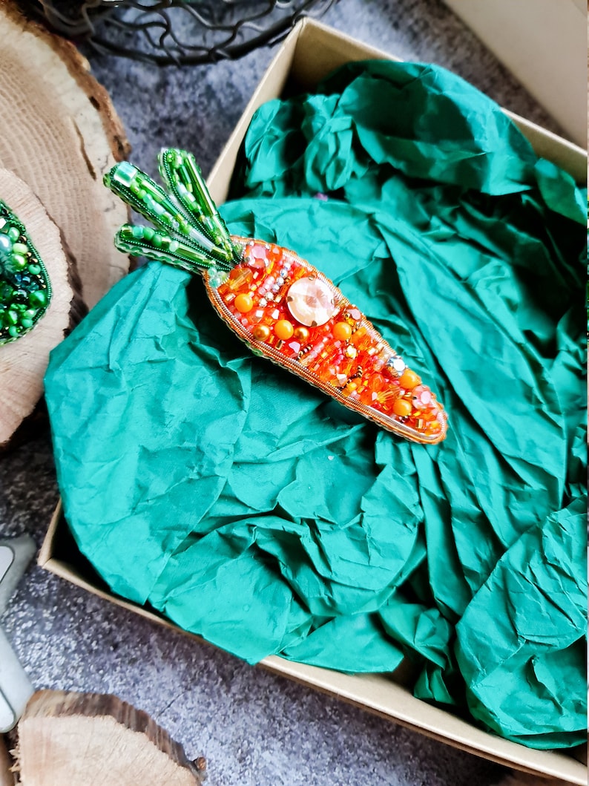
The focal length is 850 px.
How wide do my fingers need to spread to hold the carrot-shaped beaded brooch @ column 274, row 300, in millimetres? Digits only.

20

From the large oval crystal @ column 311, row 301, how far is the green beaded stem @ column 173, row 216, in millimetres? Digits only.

32

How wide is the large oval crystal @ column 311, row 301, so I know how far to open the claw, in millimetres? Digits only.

10

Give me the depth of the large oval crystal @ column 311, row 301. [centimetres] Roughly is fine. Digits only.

17

